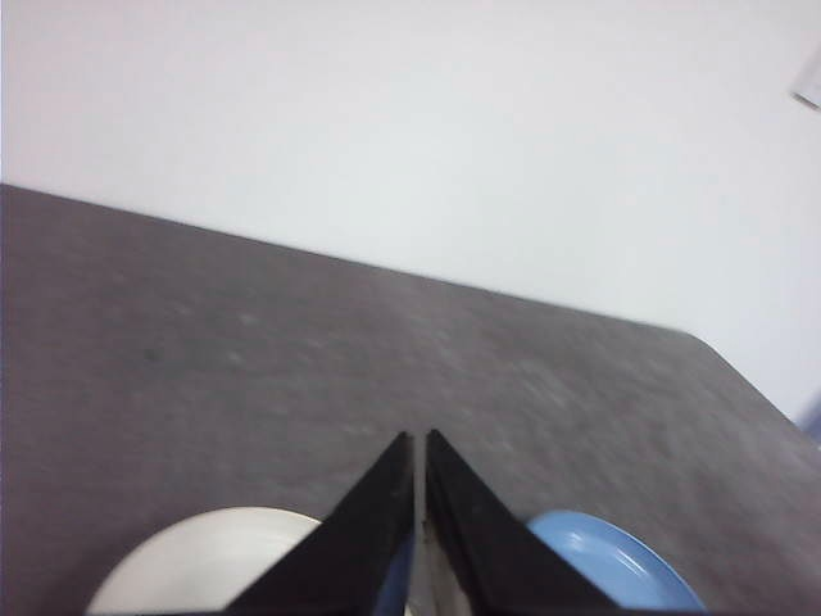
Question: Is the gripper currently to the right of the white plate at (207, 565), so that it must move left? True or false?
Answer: true

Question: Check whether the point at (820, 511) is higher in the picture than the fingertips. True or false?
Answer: false

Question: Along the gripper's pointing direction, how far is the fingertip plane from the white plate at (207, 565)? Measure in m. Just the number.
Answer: 0.204

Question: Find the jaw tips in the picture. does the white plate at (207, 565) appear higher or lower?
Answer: lower

